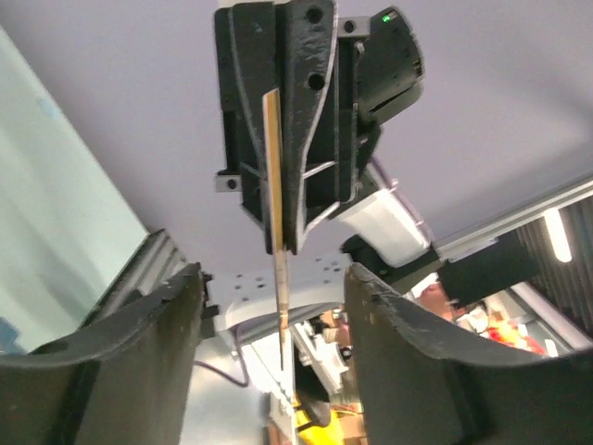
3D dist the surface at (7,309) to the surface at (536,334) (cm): 511.0
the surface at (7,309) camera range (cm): 39.5
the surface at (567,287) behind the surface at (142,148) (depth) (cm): 340.1
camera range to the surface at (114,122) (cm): 71.0
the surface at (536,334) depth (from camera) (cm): 444.6
